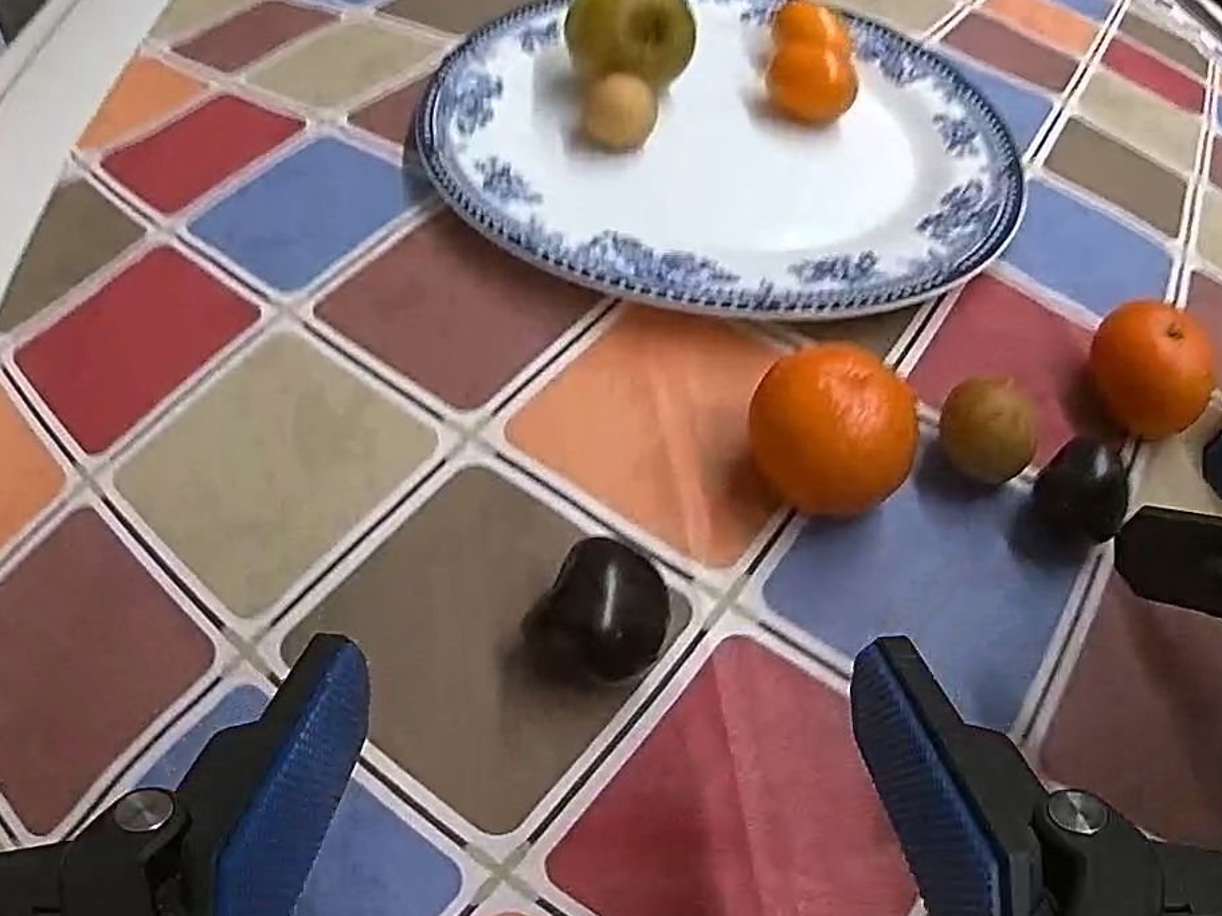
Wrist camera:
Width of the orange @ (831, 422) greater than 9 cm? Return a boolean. False
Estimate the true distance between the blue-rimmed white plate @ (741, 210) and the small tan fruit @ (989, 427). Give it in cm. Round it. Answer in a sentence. The distance is about 11 cm.
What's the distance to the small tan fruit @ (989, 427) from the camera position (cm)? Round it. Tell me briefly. Depth: 18 cm.
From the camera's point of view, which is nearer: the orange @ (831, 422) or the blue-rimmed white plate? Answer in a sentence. The nearer one is the orange.
